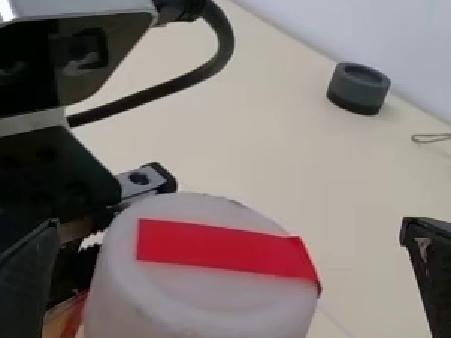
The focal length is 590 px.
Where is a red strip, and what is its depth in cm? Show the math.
Position in the image: (165, 241)
Edges: (137, 235), (312, 264)
Span in pixels = √((312 − 137)² + (264 − 235)²) = 177 px
True span ≈ 3.4 cm
Depth = focal length × true span / span in pixels = 590 × 3.4 / 177 = 11.3 cm
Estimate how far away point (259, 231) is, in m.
0.118
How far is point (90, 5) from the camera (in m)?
0.118
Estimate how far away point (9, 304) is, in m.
0.079
